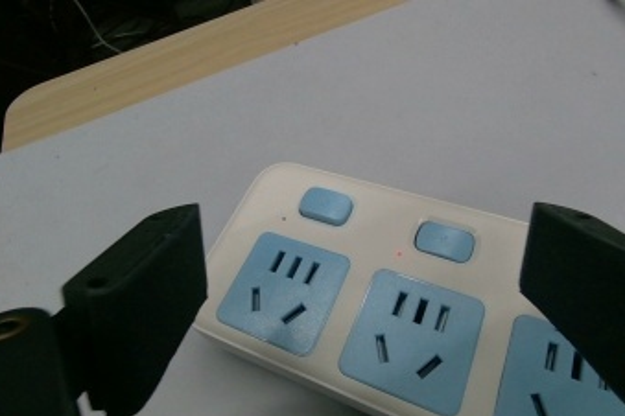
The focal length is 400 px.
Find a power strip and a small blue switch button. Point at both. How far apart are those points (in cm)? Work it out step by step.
Power strip: at (365, 299), depth ≈ 12.2 cm
Small blue switch button: at (325, 205), depth ≈ 13.9 cm
Offset across the image ≈ 3.2 cm
Depth offset = 13.9 − 12.2 = 1.7 cm
Total distance = √(offset across the image² + depth offset²) = √(3.2² + 1.7²) = 3.6 cm
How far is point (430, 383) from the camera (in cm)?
10.7
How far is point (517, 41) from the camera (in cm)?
21.9
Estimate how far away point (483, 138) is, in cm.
18.6
